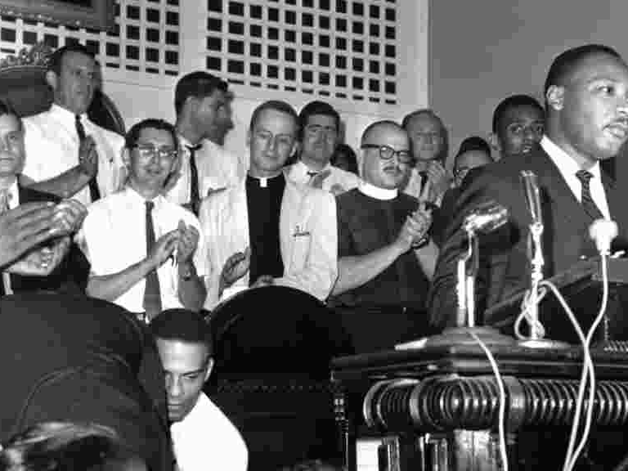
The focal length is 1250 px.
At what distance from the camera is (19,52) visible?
8.34m

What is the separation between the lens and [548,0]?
892 centimetres

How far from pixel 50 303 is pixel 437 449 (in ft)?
3.22

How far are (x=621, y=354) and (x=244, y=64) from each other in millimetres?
7072

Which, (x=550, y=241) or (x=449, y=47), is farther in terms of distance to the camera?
(x=449, y=47)

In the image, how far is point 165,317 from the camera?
4.64 metres

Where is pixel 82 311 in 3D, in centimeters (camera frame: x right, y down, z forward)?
(-54, 18, 294)

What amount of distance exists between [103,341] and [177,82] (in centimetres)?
560

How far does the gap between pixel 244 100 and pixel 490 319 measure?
6.37 meters

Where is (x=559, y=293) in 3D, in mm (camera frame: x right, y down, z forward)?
(556, 132, 2821)

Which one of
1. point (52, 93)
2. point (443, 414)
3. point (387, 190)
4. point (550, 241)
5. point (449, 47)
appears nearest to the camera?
point (443, 414)

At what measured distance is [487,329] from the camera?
277cm

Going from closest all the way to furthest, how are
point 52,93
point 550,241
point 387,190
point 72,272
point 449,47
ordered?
point 550,241
point 72,272
point 387,190
point 52,93
point 449,47

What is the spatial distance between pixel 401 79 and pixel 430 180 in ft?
8.83

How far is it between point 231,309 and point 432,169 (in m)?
2.89

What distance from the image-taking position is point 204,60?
371 inches

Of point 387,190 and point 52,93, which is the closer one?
point 387,190

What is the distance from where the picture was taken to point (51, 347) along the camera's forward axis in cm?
270

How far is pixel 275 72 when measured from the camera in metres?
9.69

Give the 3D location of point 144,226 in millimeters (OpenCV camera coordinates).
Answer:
(-848, -47, 6304)

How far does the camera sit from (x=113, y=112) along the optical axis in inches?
337

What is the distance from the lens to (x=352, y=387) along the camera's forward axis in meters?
3.06

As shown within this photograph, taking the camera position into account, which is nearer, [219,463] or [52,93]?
[219,463]
